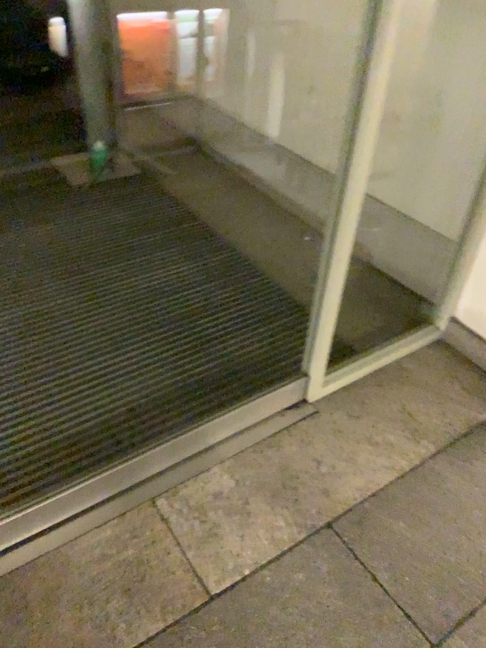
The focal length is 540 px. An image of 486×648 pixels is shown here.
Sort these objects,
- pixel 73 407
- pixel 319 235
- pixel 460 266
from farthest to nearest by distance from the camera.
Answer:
pixel 319 235 → pixel 460 266 → pixel 73 407

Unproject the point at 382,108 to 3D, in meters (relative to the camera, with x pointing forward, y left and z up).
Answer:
(1.19, -0.31, 0.46)

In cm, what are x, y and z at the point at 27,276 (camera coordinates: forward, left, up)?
(224, 88, 17)

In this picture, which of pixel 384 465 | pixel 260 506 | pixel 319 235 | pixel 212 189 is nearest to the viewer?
pixel 260 506

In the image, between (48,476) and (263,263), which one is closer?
(48,476)

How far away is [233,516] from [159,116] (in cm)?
302

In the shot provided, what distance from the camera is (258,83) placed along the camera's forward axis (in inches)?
112

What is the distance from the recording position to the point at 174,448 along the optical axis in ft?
5.00

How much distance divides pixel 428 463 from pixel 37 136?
3.00 metres

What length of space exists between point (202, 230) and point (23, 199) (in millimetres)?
952

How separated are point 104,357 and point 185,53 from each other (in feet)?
7.64

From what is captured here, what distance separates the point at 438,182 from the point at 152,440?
55.7 inches

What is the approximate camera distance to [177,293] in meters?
2.21

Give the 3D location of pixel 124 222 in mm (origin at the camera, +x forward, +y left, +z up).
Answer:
(2621, 570, 455)

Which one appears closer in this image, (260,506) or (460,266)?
(260,506)

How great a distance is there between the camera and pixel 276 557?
1354mm

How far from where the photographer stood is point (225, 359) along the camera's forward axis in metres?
1.91

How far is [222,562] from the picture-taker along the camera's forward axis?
1334 millimetres

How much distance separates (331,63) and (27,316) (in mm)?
1655

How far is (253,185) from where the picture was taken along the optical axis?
303 cm

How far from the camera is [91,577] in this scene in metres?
1.28

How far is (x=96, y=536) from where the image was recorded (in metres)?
1.36

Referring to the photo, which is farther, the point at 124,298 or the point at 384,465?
the point at 124,298
